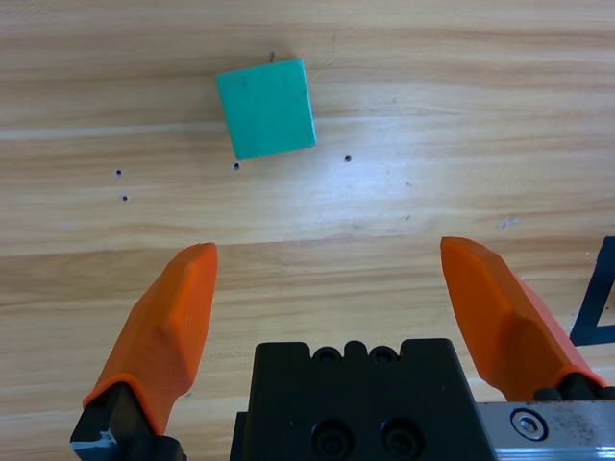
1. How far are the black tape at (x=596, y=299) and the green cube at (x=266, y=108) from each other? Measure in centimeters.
29.4 cm.
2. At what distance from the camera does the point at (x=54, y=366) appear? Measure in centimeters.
28.0 cm.
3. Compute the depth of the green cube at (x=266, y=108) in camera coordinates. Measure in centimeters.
17.5 cm.
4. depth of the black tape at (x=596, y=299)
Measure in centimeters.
29.3 cm.
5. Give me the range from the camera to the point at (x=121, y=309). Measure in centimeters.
26.4 cm.
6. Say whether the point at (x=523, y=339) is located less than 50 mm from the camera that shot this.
Nope.
